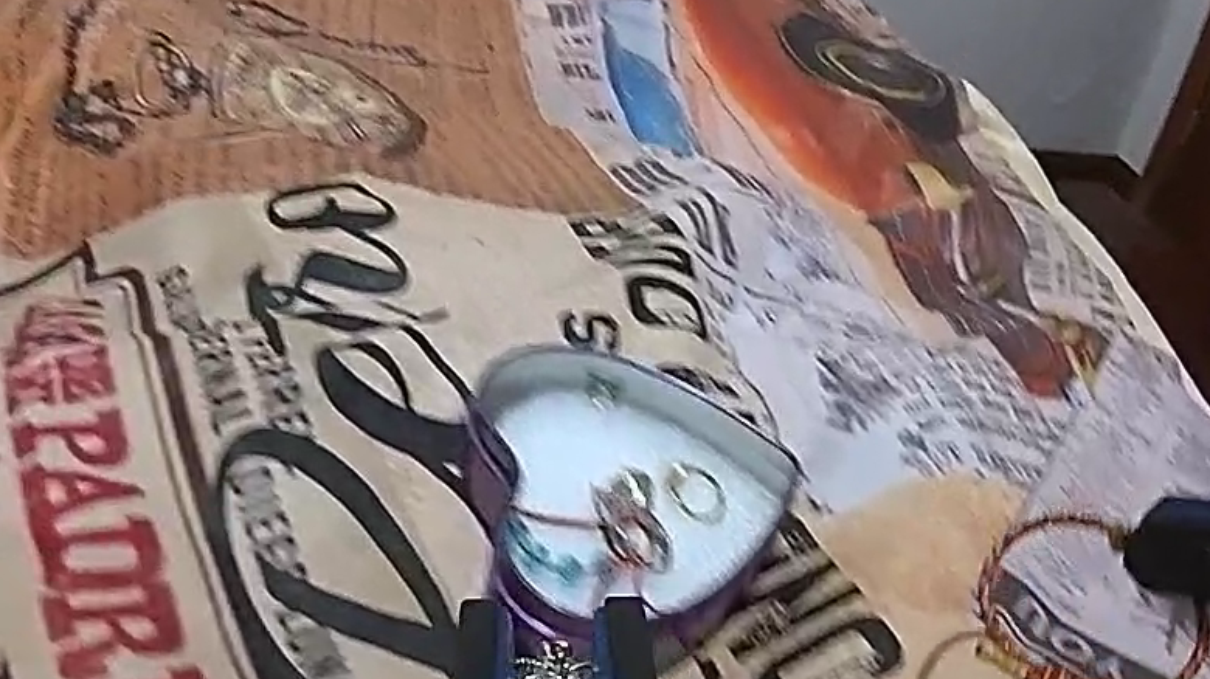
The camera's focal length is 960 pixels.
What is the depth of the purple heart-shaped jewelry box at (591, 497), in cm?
27.6
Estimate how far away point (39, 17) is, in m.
0.467
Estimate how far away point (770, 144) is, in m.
0.653
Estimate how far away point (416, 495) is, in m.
0.292
